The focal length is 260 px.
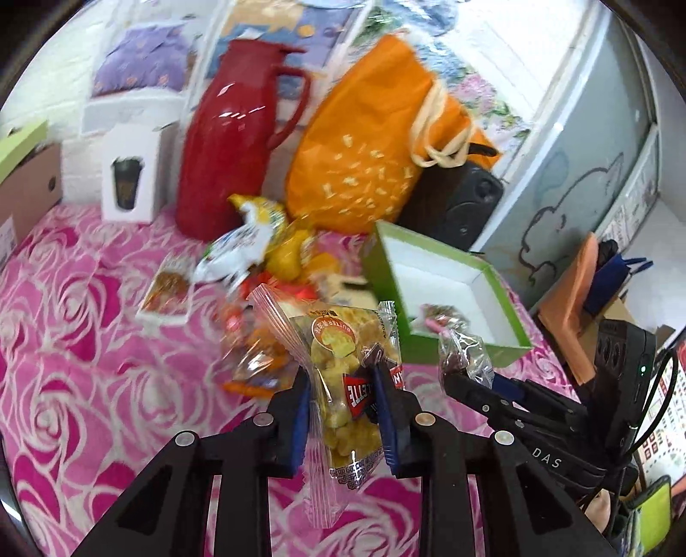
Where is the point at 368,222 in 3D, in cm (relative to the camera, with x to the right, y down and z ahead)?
(4.3, -14.4, 46.9)

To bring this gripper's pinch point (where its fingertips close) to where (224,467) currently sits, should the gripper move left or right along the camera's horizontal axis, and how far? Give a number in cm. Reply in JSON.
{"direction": "left", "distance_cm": 3.1}

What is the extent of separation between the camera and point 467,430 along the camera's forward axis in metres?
0.279

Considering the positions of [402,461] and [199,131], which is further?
[199,131]

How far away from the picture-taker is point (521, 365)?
0.440 metres

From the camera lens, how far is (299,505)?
0.162m

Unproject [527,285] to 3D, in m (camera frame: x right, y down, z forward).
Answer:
(0.842, -0.071, 1.006)

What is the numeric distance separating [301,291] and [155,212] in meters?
0.281

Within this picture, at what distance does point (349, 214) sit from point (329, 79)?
0.240m

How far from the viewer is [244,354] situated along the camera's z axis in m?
0.216

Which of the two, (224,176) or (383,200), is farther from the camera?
(383,200)

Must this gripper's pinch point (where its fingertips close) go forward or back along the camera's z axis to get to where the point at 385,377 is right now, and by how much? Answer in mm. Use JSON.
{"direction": "back", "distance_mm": 25}

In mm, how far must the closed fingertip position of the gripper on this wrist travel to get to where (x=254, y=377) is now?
116

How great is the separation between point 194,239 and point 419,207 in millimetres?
391

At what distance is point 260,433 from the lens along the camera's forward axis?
71mm

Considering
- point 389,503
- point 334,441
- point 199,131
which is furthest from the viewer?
point 199,131

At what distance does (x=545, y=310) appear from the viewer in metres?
0.943

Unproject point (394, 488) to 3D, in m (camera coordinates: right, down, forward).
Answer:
(0.047, 0.177, 0.200)

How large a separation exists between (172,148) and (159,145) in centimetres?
8.2

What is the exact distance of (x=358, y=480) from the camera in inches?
3.93

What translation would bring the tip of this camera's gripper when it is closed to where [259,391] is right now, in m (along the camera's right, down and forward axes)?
(-0.075, 0.045, 0.085)

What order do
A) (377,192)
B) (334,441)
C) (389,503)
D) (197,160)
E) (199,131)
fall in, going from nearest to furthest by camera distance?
(334,441) → (389,503) → (199,131) → (197,160) → (377,192)

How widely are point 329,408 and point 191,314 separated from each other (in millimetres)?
208

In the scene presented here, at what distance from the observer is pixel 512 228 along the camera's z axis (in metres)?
0.687

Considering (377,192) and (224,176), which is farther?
(377,192)

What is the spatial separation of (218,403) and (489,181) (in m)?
0.504

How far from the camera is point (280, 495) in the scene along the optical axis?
163 millimetres
